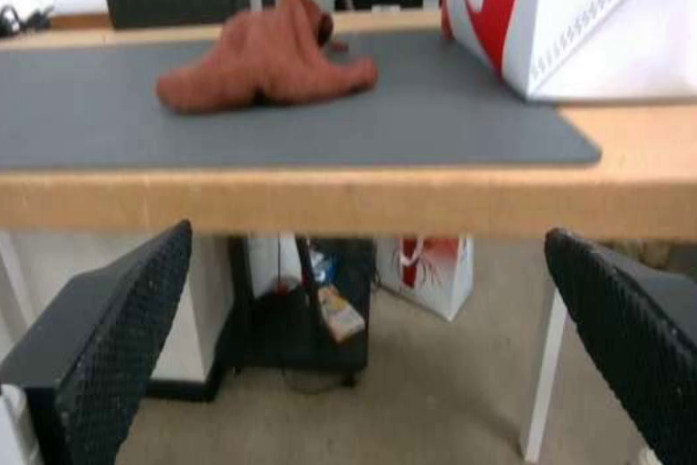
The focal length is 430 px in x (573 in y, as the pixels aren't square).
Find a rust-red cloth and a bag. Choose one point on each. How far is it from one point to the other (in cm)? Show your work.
Rust-red cloth: at (265, 56), depth ≈ 29.3 cm
Bag: at (425, 269), depth ≈ 144.4 cm
Offset in the image plane ≈ 41.3 cm
Depth offset = 144.4 − 29.3 = 115.1 cm
Distance = √(offset in the image plane² + depth offset²) = √(41.3² + 115.1²) = 122.3 cm
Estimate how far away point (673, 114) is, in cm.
25.6
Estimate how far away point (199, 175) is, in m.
0.21
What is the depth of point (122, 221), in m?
0.22
